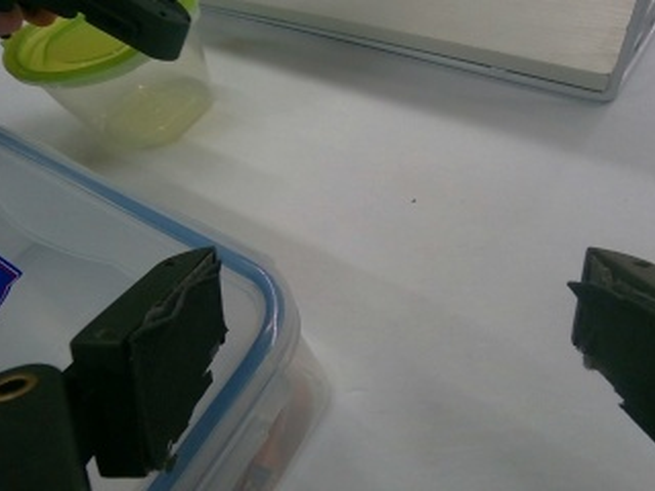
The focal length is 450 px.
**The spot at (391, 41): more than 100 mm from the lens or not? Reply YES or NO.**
YES

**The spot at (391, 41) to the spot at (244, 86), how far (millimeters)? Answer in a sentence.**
The direct distance between the spot at (391, 41) and the spot at (244, 86) works out to 98 mm.

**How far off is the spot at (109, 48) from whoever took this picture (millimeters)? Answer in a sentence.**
From where the picture was taken, the spot at (109, 48) is about 236 mm away.

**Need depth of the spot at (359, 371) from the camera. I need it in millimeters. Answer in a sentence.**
As far as I can tell, the spot at (359, 371) is 165 mm from the camera.

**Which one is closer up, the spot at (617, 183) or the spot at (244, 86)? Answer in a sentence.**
Between the spot at (617, 183) and the spot at (244, 86), the one more in the foreground is the spot at (617, 183).

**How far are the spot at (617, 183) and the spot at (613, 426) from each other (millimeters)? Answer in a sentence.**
The Euclidean distance from the spot at (617, 183) to the spot at (613, 426) measures 104 mm.

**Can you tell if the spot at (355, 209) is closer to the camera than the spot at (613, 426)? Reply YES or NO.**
NO

